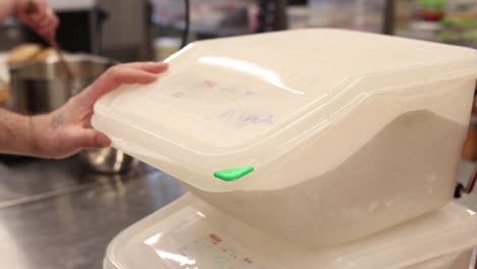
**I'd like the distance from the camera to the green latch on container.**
38.4 inches

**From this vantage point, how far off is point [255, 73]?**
44.9 inches

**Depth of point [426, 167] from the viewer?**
44.5 inches

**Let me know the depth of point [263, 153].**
39.2 inches

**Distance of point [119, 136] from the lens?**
44.8 inches

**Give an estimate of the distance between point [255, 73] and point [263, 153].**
7.0 inches

